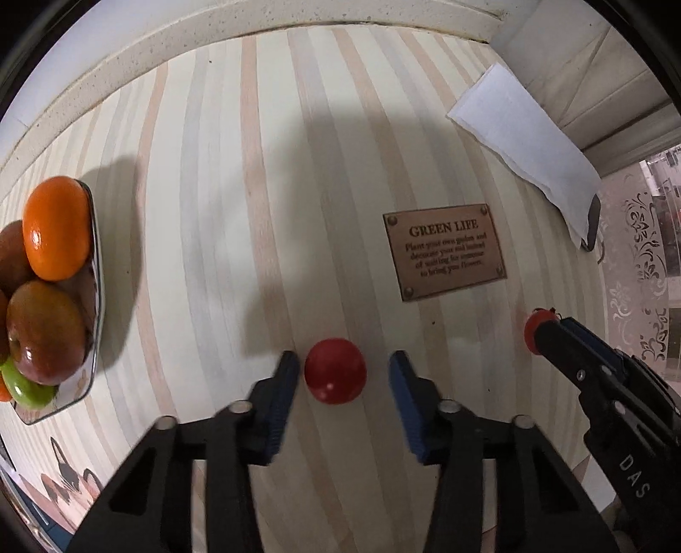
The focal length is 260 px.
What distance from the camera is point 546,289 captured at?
15.1 cm

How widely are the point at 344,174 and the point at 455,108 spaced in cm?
10.2

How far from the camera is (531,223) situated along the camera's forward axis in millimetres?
152

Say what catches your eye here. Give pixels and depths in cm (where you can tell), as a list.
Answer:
- red fruit [335, 371]: 10.7 cm
- fruit bowl [95, 272]

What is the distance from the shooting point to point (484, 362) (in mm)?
140

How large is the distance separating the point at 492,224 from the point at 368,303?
0.099m

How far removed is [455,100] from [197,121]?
0.192m

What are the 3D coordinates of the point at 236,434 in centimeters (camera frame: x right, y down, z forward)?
(-2.9, 4.0, 5.9)

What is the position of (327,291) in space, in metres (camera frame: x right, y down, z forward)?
(-0.007, 0.001, 0.134)

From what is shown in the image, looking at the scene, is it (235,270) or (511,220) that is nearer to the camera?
(235,270)

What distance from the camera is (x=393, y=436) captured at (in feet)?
0.434

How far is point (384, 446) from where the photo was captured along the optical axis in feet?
0.431

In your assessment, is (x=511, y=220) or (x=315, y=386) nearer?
(x=315, y=386)

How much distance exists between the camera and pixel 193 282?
127mm

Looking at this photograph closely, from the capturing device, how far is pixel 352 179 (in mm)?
139

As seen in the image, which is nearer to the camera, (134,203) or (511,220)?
(134,203)

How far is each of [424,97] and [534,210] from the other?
0.120m

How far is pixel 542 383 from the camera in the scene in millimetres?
145
